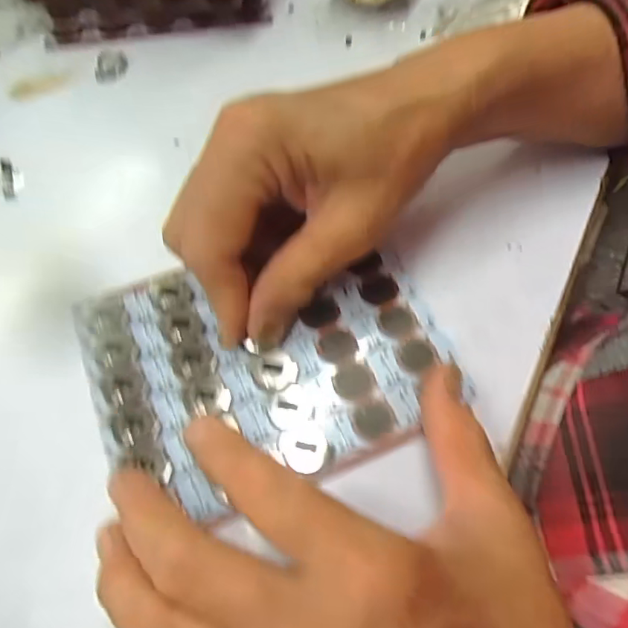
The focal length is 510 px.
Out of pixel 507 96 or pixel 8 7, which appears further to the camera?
pixel 8 7

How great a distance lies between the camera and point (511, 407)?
21.4 centimetres

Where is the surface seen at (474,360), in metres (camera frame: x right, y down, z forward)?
(0.070, 0.020, 0.222)

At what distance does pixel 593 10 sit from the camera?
228 mm

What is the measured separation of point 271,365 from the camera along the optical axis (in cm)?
21.7

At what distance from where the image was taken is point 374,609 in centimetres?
13.3

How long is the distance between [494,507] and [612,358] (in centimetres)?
9.2

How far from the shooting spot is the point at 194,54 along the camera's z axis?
32.8 centimetres

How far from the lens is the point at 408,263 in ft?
0.806

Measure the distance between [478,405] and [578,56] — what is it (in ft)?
0.511

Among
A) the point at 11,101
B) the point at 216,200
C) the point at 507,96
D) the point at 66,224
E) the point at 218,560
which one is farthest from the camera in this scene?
the point at 66,224

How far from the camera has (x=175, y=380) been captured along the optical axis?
0.218 meters

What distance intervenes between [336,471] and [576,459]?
106 mm

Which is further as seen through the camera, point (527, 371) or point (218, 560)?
point (527, 371)

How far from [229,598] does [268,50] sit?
31.7 centimetres

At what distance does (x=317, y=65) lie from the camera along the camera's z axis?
0.332m

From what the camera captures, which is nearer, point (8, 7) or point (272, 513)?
point (272, 513)

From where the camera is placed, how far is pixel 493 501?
0.172 m

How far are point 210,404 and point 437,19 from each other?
0.982ft

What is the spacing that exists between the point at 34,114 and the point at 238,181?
0.218m

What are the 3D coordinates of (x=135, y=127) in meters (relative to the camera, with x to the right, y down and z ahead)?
(-0.118, -0.123, 0.335)

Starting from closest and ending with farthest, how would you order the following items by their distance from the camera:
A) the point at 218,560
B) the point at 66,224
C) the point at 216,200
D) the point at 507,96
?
1. the point at 218,560
2. the point at 216,200
3. the point at 507,96
4. the point at 66,224

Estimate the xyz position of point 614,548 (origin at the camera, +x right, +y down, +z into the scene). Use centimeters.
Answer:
(12.0, 9.3, 20.1)
